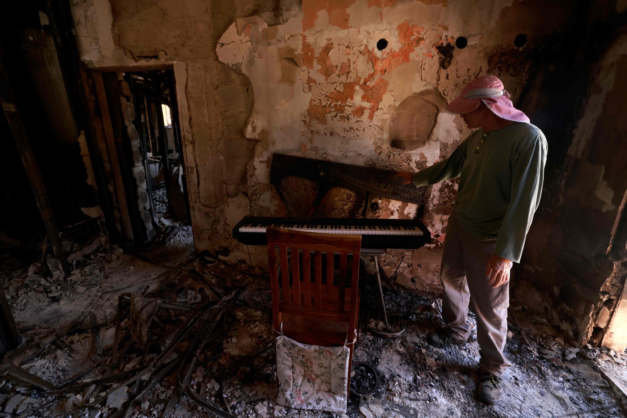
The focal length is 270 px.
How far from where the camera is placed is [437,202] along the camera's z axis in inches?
114

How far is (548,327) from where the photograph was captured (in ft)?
8.28

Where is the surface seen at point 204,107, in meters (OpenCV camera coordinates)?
(-1.22, -1.13, 3.05)

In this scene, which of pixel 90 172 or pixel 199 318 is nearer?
pixel 199 318

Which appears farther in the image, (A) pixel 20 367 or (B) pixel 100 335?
(B) pixel 100 335

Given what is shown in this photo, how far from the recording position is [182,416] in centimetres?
176

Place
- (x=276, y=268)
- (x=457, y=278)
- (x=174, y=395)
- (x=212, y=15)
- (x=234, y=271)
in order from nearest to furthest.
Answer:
1. (x=276, y=268)
2. (x=174, y=395)
3. (x=457, y=278)
4. (x=212, y=15)
5. (x=234, y=271)

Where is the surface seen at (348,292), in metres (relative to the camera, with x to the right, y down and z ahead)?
(0.22, 0.52, 1.69)

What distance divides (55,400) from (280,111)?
9.61ft

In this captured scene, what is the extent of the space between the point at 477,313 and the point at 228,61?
3.22m

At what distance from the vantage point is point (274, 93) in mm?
2840

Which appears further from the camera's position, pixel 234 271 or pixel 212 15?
pixel 234 271

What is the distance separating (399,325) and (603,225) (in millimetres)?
1792

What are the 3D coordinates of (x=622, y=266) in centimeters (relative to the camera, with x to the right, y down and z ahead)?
(232, 44, 204)

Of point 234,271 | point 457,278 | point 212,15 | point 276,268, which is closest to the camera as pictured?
point 276,268

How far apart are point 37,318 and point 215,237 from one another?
1822mm

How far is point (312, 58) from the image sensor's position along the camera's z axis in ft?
8.74

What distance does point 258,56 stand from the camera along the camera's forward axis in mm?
2770

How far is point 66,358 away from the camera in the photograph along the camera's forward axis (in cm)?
220

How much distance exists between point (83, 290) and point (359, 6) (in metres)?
4.15

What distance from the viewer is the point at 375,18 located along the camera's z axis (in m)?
2.47

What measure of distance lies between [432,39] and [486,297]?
2220 millimetres

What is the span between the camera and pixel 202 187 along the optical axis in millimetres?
3357
